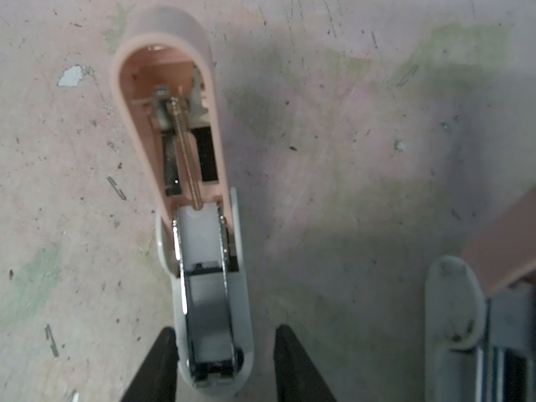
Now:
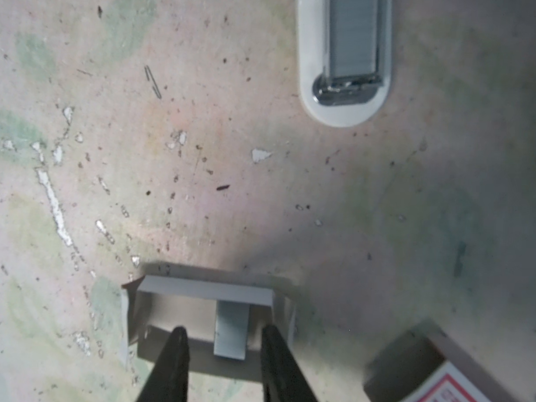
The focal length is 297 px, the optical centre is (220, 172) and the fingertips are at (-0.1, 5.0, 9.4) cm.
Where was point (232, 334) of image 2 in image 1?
out of view
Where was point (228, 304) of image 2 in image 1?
out of view
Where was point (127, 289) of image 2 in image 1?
out of view
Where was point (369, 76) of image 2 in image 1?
[228, 362]
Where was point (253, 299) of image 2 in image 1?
out of view
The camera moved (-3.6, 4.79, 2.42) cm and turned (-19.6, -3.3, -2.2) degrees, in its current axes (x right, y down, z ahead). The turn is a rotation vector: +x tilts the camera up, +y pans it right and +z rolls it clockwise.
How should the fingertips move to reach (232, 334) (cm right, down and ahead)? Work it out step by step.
Match in image 1: out of view, so can't triangulate
Estimated depth ≈ 11.1 cm
Right of the camera ≈ 0.4 cm
Down from the camera ≈ 5.7 cm
Offset = (right, down, depth) - fingertips = (0.4, 5.7, 11.1) - (-0.1, 5.0, 9.4) = (0.5, 0.7, 1.7) cm
Between the fingers? maybe
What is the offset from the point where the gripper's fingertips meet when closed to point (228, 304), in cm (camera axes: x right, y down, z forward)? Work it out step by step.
Match in image 1: out of view, so can't triangulate
Estimated depth ≈ 11.0 cm
Right of the camera ≈ 0.3 cm
Down from the camera ≈ 4.6 cm
Offset = (right, down, depth) - fingertips = (0.3, 4.6, 11.0) - (-0.1, 5.0, 9.4) = (0.4, -0.4, 1.6) cm
Between the fingers? no
